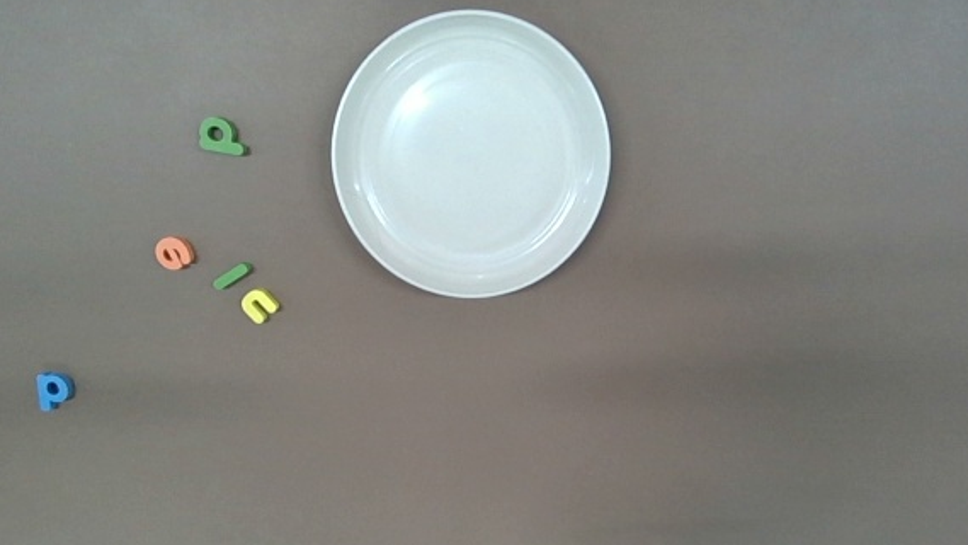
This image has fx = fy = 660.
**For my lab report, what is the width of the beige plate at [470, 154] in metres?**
0.199 m

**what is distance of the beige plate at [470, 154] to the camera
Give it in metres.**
0.484 m

